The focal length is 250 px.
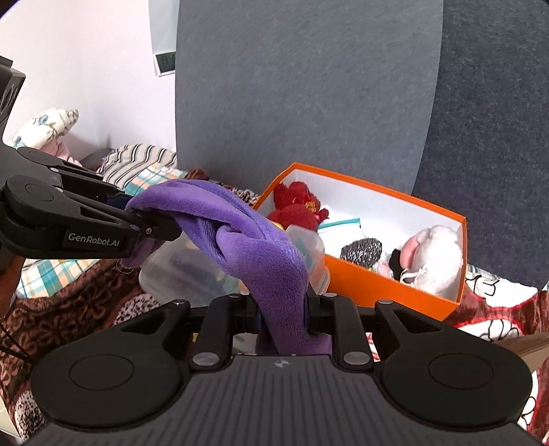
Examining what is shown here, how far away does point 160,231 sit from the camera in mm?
172

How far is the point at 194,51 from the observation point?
1.637 ft

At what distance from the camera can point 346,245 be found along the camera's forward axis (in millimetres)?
412

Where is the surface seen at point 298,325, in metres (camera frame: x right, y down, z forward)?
(0.007, 0.044, 0.104)

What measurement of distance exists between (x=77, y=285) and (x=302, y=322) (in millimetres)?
522

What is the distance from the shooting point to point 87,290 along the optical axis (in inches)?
15.76

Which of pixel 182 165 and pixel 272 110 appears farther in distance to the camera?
pixel 182 165

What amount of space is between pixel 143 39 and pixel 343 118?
25.36 inches

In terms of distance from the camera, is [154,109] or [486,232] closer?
[486,232]

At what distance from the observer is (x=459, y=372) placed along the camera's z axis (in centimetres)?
4.3

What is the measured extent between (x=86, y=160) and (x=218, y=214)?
1.105 meters

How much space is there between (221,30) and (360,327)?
1.992 feet

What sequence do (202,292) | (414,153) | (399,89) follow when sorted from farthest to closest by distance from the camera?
(414,153)
(399,89)
(202,292)

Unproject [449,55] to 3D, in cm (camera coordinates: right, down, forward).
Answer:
(26.1, -26.1, 27.5)

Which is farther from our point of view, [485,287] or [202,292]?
[485,287]

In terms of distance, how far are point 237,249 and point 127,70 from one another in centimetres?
90.2

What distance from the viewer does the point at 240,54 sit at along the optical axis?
1.477ft

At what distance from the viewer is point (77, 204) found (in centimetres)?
10.1

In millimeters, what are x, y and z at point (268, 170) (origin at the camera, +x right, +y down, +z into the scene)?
(-29, -110, 543)

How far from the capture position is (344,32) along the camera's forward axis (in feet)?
1.113

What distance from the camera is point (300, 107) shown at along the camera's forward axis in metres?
0.447

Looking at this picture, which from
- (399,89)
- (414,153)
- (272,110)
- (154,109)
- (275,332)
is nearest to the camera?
(275,332)

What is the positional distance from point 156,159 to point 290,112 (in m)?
0.502
